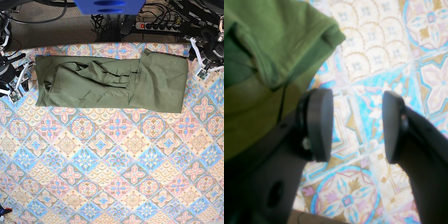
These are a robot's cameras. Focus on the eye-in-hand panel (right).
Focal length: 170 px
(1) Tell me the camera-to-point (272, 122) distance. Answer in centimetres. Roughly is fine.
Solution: 18cm
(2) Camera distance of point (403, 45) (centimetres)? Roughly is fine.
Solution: 21cm
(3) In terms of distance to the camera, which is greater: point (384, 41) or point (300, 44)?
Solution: Point (384, 41)
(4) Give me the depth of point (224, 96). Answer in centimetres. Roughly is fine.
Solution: 16cm
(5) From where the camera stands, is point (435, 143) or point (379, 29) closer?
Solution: Point (435, 143)
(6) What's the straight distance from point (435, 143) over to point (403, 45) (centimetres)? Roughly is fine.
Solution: 18cm
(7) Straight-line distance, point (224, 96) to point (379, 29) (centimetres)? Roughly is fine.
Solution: 18cm
